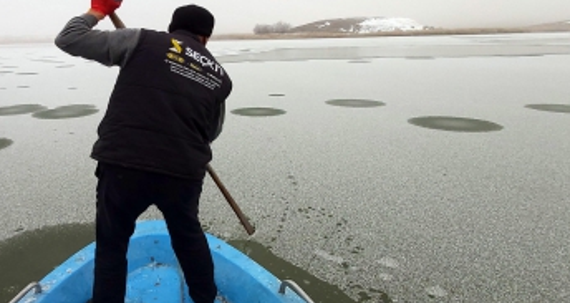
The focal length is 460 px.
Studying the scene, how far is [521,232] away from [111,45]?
307 cm

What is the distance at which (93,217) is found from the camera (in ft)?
11.2

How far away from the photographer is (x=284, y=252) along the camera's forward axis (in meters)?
3.11

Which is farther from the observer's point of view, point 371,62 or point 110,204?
point 371,62

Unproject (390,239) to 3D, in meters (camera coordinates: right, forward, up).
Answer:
(0.68, 3.38, -0.60)

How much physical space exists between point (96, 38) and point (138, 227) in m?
1.27

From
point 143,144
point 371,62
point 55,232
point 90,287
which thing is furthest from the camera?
point 371,62

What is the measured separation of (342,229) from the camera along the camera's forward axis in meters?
3.48

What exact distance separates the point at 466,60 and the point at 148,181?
1823 centimetres

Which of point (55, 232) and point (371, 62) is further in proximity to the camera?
point (371, 62)

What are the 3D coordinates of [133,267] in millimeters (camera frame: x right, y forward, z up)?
(-885, 2561, -677)

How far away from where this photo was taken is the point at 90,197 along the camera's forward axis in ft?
12.4

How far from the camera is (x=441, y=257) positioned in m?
3.16

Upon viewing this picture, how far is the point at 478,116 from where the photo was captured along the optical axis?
7693mm

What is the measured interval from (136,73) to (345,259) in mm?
1869

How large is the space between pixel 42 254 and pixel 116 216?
1403mm

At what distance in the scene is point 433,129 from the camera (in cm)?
670

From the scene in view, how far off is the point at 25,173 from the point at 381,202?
3.40 metres

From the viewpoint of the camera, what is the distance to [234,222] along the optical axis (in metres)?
3.49

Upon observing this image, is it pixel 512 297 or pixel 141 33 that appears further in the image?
pixel 512 297

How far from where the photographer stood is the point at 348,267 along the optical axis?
2962mm

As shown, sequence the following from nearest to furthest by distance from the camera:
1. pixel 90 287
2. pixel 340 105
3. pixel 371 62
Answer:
pixel 90 287, pixel 340 105, pixel 371 62

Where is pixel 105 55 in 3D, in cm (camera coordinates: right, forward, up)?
(-79, 190, 42)
